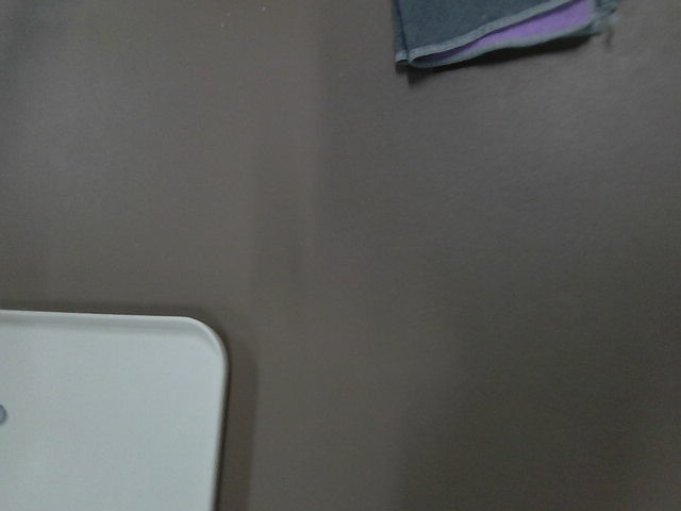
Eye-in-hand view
Operator: Please estimate how far the spot at pixel x=254, y=193 lies from the spot at pixel x=144, y=87. (Unit: centimetres)
Robot: 13.8
Operator: Under 10 cm from the camera, the spot at pixel x=149, y=217?
Robot: No
Operator: is the spot at pixel x=75, y=231 behind the spot at pixel x=301, y=464 depth-wise
Robot: Yes
Operator: Which is farther from the spot the photo was taken from, the spot at pixel x=144, y=87 or the spot at pixel x=222, y=289?
Robot: spot at pixel x=144, y=87
Operator: how far away is the spot at pixel x=254, y=193 from the camera in this shot
(Unit: centimetres)
Robot: 34.1
